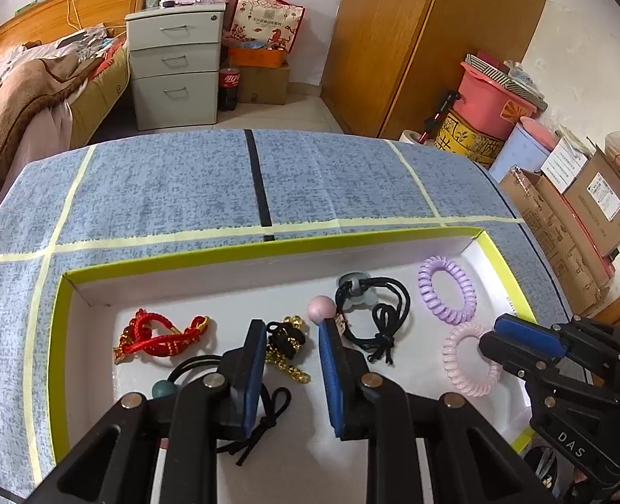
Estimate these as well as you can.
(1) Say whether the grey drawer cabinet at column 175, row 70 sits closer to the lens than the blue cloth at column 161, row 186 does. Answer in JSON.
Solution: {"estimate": false}
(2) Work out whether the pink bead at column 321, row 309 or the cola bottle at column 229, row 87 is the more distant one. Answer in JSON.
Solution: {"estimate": "cola bottle"}
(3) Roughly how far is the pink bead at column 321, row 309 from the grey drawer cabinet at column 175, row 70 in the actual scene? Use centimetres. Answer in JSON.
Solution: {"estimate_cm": 117.8}
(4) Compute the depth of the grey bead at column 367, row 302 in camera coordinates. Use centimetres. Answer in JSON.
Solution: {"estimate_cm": 15.6}
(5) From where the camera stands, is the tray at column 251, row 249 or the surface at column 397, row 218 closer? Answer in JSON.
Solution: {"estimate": "tray at column 251, row 249"}
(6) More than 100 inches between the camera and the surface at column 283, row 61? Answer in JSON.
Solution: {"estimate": false}
